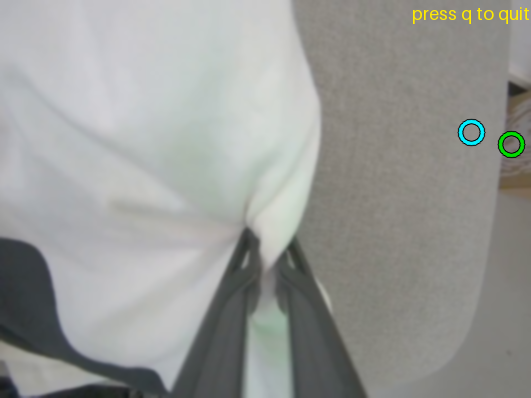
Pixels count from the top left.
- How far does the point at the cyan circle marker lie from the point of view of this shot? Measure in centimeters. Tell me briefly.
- The depth is 22 cm.
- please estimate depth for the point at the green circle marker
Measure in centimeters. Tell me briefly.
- Close to 63 cm.
